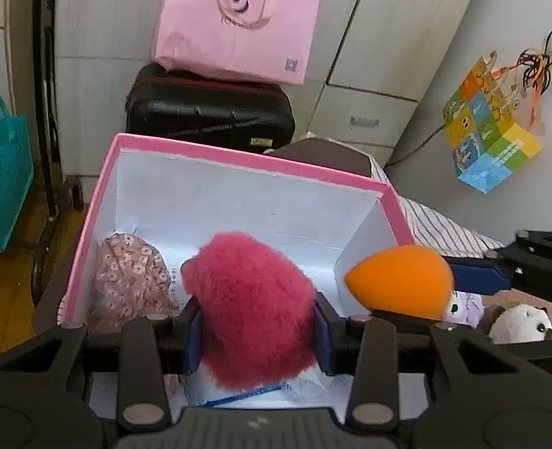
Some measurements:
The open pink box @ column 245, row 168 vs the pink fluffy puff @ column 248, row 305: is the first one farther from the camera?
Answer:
yes
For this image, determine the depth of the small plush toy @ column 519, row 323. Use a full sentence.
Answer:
The small plush toy @ column 519, row 323 has a depth from the camera of 0.292 m.
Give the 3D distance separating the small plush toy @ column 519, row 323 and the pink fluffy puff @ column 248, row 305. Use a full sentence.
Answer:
The segment joining the small plush toy @ column 519, row 323 and the pink fluffy puff @ column 248, row 305 has a length of 0.288 m.
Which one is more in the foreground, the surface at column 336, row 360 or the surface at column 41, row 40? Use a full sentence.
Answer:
Of the surface at column 336, row 360 and the surface at column 41, row 40, the one in front from the camera's view is the surface at column 336, row 360.
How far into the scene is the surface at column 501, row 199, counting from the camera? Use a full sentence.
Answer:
The distance from the camera to the surface at column 501, row 199 is 0.819 m.
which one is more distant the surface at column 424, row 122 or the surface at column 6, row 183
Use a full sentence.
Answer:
Checking the surface at column 424, row 122 against the surface at column 6, row 183, the farther from the camera turns out to be the surface at column 424, row 122.
